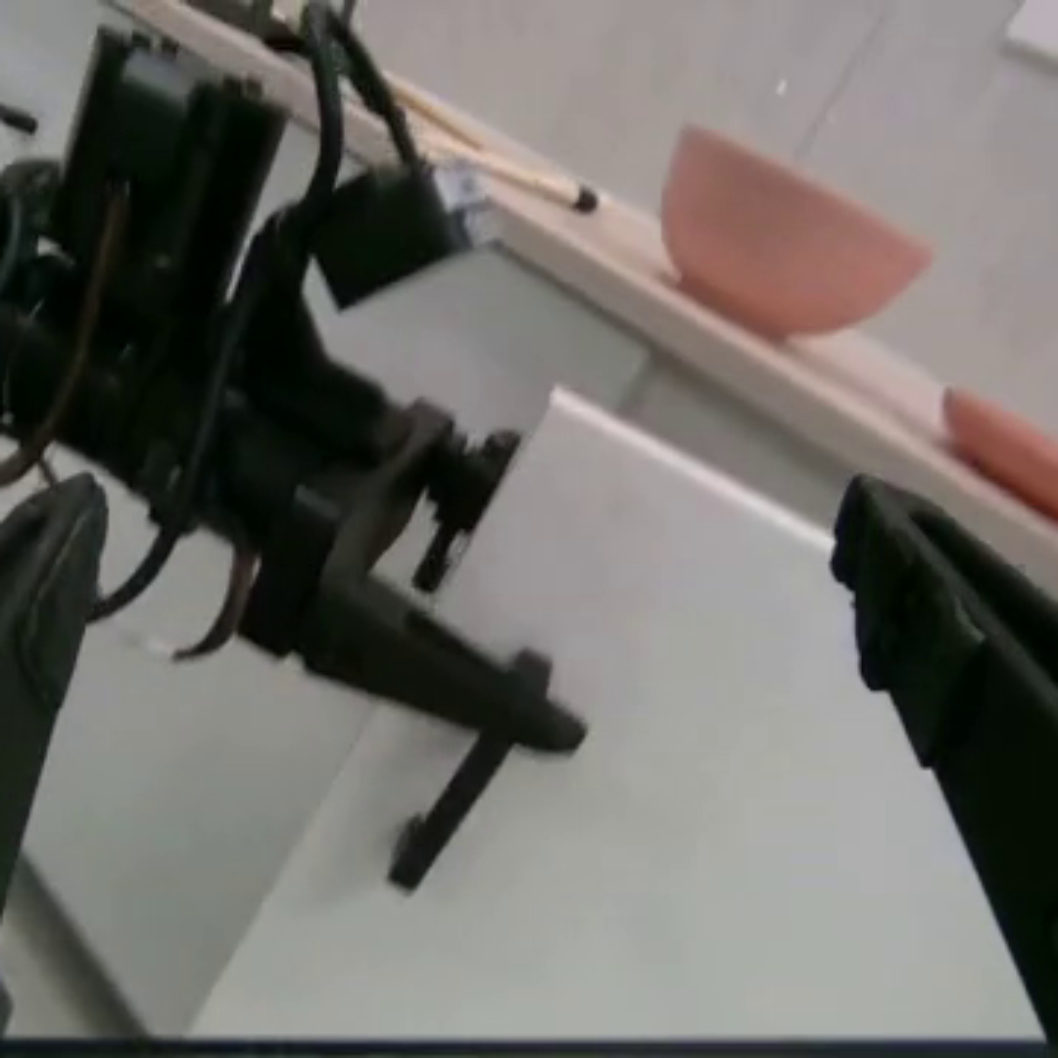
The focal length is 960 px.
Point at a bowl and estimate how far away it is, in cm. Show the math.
Location: (789, 260)
Edge pixels: (666, 197), (882, 305)
Apparent span = √((882 − 666)² + (305 − 197)²) = 241 px
Actual span ≈ 12.3 cm
Distance = focal length × actual span ÷ apparent span = 960 × 12.3 ÷ 241 = 49.0 cm
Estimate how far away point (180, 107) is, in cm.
24.6
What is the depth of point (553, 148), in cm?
112.5
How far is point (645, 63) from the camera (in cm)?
105.1
